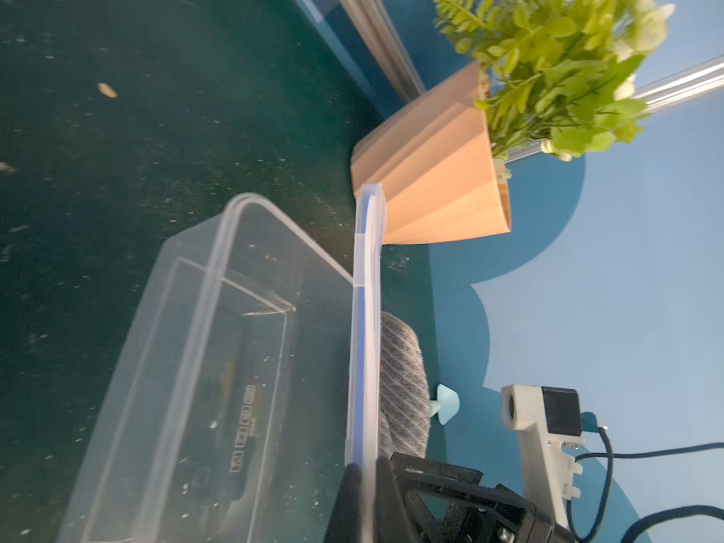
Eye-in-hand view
**Question:** What's the distance to the surface at (548, 257) from the camera position, in inches? Number only.
**Answer:** 23.3

**Question:** How far back from the lens is the surface at (493, 433), in inches? Number only.
**Answer:** 22.8

**Question:** Distance, the surface at (561, 227) to the surface at (326, 454), in inches? Number only.
**Answer:** 22.5

**Question:** whether the surface at (69, 274) is farther from the viewer than the surface at (561, 227)
Write 1 for yes and 0 for no.
**Answer:** 0

**Question:** If I drew a straight line from the surface at (69, 274) to the surface at (125, 83), how long would it be, in inches? Number only.
**Answer:** 4.6

**Question:** If I'm looking through this camera, how far away is the surface at (174, 189), in inches? Number only.
**Answer:** 8.4

